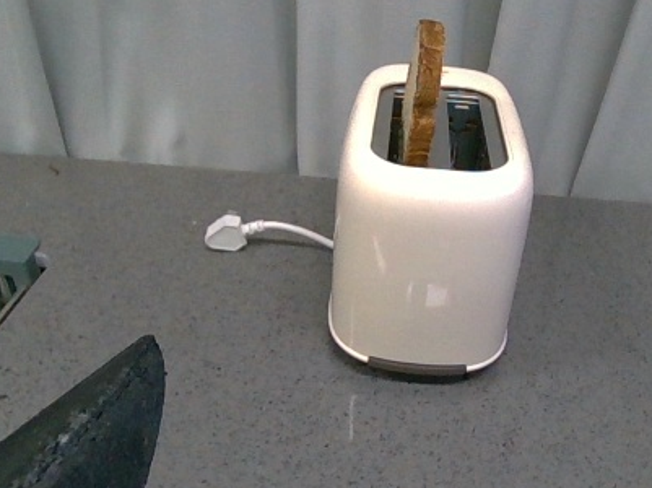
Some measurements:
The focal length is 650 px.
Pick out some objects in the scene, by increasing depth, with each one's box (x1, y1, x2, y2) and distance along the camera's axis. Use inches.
- brown bread slice: [402, 20, 446, 168]; 15.2 in
- white toaster: [328, 65, 533, 376]; 16.1 in

